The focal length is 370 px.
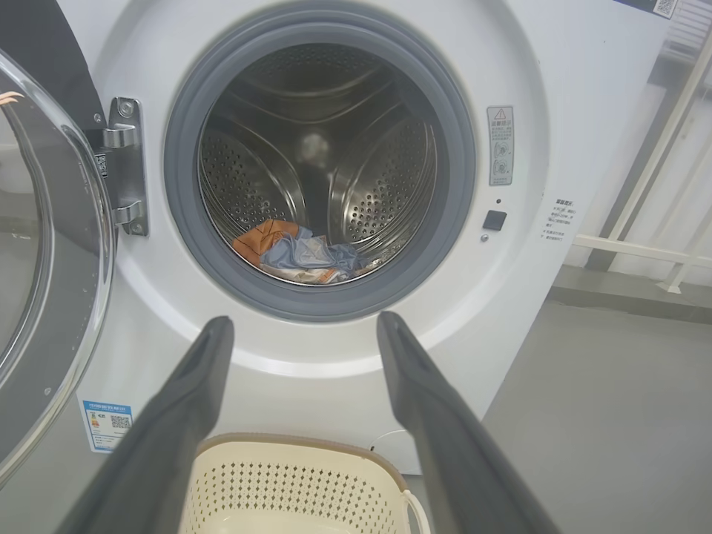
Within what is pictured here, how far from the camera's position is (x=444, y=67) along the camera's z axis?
335 mm

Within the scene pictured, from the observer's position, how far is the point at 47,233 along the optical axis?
0.757ft

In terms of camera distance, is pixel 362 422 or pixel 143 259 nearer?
pixel 143 259

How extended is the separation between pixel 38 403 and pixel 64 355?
3.2 centimetres

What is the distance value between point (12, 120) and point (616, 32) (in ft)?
1.549

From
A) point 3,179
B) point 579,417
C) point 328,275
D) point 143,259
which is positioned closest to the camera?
point 3,179

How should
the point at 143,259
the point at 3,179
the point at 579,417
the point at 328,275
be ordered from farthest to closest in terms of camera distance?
1. the point at 579,417
2. the point at 328,275
3. the point at 143,259
4. the point at 3,179

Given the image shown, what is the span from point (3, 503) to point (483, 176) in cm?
73.1

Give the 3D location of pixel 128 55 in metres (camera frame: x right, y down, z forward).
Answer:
(-0.199, -0.187, 0.286)

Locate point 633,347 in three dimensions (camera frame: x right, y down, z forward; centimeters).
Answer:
(81.3, 23.6, 112.9)

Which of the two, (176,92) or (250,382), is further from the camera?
(250,382)

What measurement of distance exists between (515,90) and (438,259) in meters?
0.186

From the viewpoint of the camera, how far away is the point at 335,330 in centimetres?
46.2

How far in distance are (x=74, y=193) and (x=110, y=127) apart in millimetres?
141

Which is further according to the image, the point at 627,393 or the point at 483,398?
the point at 627,393

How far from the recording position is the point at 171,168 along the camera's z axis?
33.6 cm

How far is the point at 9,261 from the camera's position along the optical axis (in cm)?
20.8

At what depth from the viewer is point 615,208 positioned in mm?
1330

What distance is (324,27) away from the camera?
0.301 metres

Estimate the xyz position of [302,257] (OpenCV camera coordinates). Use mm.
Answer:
(-77, -13, 516)

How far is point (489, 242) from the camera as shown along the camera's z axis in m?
0.428

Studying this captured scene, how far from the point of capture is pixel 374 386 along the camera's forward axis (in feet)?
1.597

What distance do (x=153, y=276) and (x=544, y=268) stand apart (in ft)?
1.465
